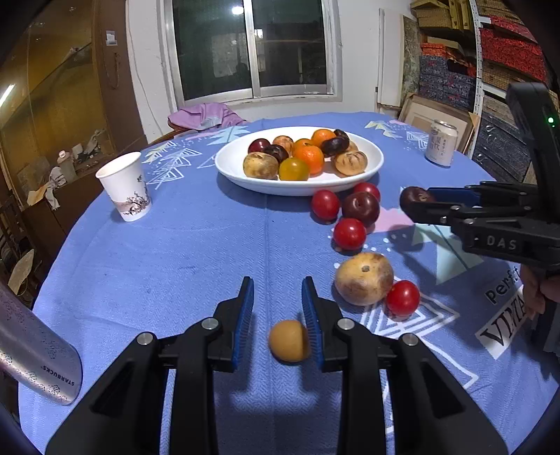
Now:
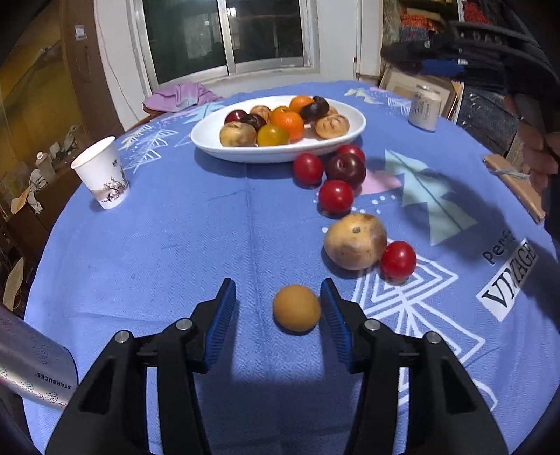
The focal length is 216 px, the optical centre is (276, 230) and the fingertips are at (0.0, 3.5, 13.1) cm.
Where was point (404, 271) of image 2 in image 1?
[407, 308]
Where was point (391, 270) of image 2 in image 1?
[395, 307]
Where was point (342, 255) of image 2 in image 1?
[350, 291]
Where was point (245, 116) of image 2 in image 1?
[269, 146]
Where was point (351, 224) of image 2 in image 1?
[361, 263]
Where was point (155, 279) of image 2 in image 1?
[170, 296]
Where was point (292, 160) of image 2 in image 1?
[311, 195]
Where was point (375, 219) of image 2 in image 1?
[384, 259]
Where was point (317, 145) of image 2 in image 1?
[336, 182]
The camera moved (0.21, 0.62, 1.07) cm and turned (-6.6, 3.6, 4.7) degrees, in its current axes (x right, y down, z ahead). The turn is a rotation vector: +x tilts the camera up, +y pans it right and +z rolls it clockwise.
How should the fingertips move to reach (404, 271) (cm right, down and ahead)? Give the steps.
Match in image 1: (407, 308)
Lens distortion: too large to triangulate
Depth: about 12.6 cm
Right of the camera: about 8.7 cm
Down from the camera: about 2.8 cm
Offset = (right, down, depth) - fingertips = (8.7, 2.8, 12.6) - (0.0, 3.5, 13.1) = (8.7, -0.7, -0.5) cm
Between the fingers? no
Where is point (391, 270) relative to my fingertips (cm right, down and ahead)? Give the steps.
Match in image 1: (395, 307)
Lens distortion: too large to triangulate
Depth: about 13.0 cm
Right of the camera: about 7.8 cm
Down from the camera: about 2.7 cm
Offset = (right, down, depth) - fingertips = (7.8, 2.7, 13.0) - (0.0, 3.5, 13.1) = (7.8, -0.8, -0.1) cm
Between the fingers? no
